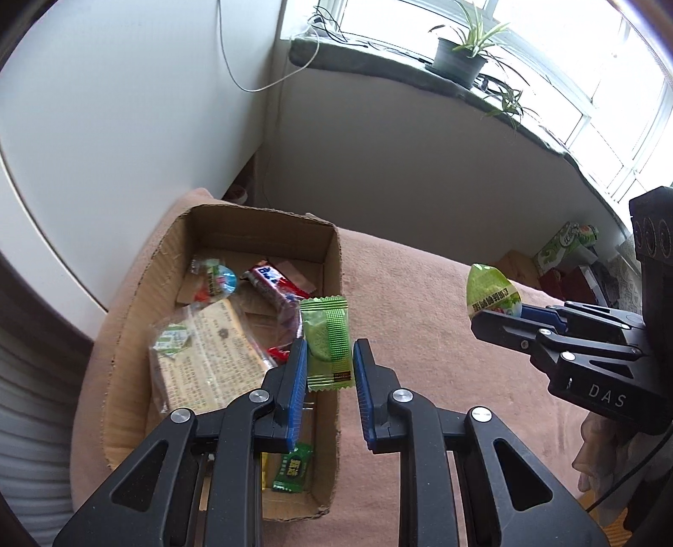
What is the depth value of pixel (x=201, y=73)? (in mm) 255
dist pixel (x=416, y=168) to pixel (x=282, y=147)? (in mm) 389
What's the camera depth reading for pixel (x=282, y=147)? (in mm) 683
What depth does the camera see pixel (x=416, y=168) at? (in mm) 681
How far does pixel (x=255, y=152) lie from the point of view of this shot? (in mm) 687
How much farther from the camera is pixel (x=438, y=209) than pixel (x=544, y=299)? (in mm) 413
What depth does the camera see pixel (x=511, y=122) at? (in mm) 495
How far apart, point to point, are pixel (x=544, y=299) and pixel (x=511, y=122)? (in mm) 476
